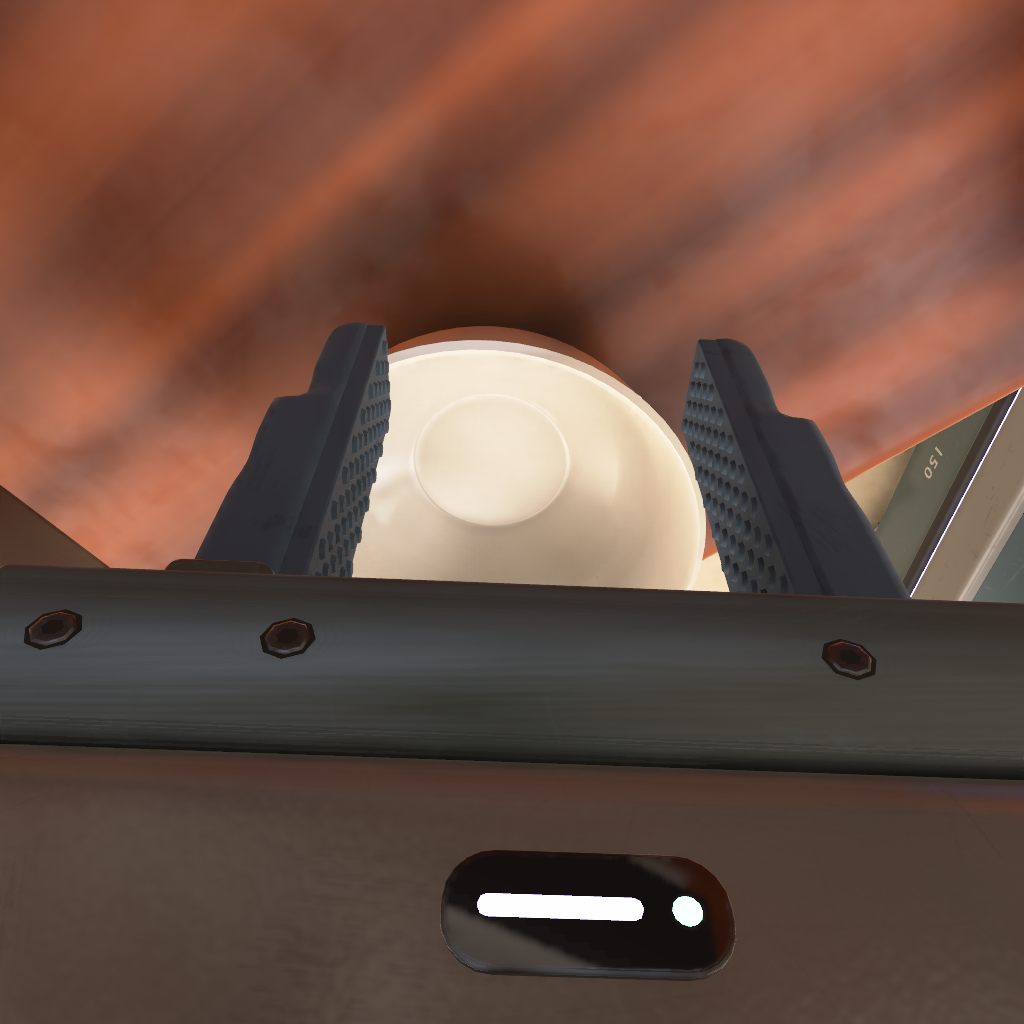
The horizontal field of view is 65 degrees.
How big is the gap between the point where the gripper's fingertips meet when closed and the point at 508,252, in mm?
98

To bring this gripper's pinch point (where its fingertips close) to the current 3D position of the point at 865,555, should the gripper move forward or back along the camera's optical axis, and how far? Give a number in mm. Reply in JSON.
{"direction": "back", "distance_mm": 57}

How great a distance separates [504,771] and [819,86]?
0.222m

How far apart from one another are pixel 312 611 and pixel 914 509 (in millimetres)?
1180

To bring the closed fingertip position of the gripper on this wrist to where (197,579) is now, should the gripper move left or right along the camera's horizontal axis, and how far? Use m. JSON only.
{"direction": "left", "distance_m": 0.036}

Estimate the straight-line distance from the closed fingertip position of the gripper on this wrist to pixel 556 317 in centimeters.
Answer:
10.1

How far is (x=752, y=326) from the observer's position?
10.08 inches

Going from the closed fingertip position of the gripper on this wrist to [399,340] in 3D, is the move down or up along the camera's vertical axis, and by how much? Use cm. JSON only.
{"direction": "up", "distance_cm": 2.8}

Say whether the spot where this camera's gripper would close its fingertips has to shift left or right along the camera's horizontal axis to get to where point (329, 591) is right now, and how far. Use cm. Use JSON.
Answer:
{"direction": "left", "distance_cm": 2.3}

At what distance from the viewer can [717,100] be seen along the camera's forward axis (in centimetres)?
22.0

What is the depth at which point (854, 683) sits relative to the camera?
0.071m

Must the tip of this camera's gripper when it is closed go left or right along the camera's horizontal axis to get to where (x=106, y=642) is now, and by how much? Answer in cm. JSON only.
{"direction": "left", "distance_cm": 4.1}

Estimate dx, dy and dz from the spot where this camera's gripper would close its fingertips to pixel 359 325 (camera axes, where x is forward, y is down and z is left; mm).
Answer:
(-9, -8, 34)

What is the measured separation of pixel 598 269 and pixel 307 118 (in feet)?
0.305

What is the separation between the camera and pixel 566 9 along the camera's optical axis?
0.685ft

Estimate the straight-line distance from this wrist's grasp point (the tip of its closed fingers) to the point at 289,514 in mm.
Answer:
71

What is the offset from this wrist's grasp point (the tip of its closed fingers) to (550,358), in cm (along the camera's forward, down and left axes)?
(4.2, -1.2, -0.4)

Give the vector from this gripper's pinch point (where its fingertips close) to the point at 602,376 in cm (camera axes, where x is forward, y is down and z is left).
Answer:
(4.5, -0.8, -1.8)

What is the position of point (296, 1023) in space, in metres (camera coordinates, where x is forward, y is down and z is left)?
(0.047, 0.030, 0.013)

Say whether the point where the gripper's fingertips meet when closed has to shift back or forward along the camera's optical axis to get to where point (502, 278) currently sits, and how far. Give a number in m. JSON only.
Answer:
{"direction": "forward", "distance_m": 0.088}
